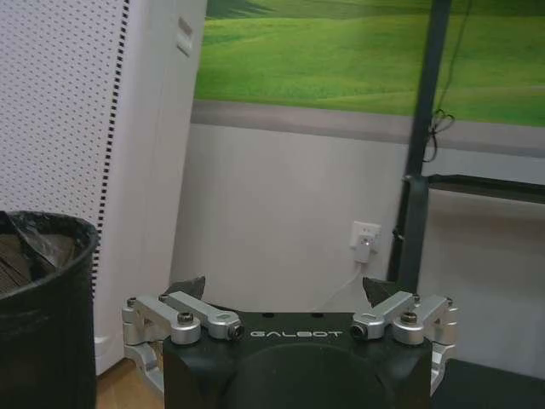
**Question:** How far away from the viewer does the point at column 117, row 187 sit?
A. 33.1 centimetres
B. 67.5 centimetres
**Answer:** B

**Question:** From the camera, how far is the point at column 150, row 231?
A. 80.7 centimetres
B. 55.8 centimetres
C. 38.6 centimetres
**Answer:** A

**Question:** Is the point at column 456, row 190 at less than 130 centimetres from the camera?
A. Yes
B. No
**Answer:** A

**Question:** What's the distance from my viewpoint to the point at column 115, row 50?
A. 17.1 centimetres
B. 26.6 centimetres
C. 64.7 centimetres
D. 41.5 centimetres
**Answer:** C

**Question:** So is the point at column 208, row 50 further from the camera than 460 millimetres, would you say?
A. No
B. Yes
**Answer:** B

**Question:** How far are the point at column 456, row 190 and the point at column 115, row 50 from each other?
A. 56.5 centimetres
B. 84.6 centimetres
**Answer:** B

